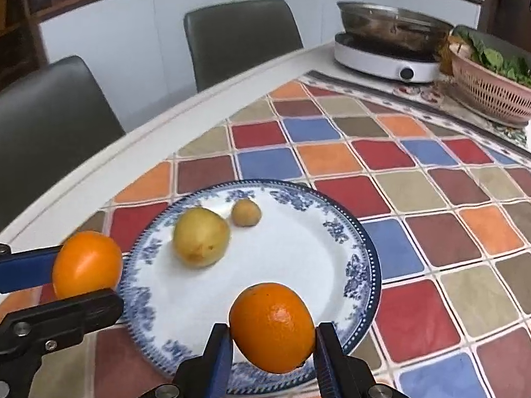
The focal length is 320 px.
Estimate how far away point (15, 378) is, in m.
0.069
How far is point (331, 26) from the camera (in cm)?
154.5
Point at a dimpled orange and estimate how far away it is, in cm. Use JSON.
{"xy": [272, 326], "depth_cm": 11.1}
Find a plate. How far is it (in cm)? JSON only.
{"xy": [320, 252], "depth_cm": 28.0}
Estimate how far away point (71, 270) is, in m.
0.117
